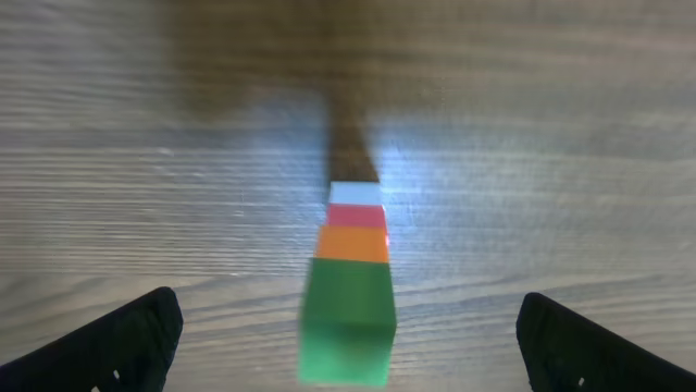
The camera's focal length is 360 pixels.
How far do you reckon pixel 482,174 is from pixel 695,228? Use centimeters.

12.9 centimeters

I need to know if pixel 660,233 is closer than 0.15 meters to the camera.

No

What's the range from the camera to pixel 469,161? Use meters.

0.183 meters

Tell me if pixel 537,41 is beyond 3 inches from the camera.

Yes

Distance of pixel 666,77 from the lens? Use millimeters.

165 millimeters

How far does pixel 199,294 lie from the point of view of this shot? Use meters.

0.223 meters

